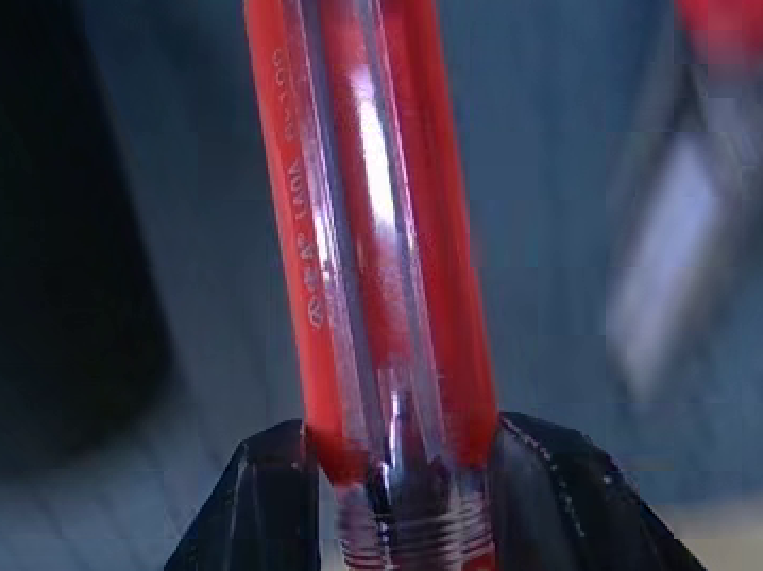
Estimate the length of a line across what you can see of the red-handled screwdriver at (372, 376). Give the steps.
Physical size: about 2.3 cm
Opposite edges: (302, 387), (487, 359)
Size in pixels = sqrt((487 - 302)^2 + (387 - 359)^2) = 187 px
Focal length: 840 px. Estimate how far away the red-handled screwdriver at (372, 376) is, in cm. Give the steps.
Depth = focal length * physical size / size in pixels = 840 * 2.3 / 187 = 10.3 cm
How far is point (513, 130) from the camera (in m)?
0.216
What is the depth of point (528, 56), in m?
0.203
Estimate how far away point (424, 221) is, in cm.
9.9
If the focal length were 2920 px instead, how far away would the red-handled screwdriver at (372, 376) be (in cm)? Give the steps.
Depth = focal length * physical size / size in pixels = 2920 * 2.3 / 187 = 35.9 cm
